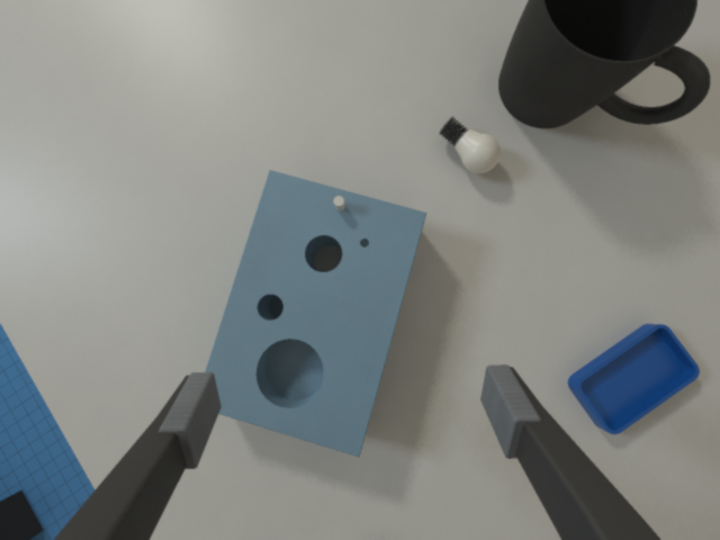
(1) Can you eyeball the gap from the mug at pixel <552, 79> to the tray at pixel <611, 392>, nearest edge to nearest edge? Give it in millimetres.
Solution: 118
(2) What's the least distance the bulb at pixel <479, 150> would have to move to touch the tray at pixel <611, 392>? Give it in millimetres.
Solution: 134
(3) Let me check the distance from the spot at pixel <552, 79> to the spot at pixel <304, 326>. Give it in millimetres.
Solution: 187
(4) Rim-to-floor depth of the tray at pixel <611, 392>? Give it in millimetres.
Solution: 8
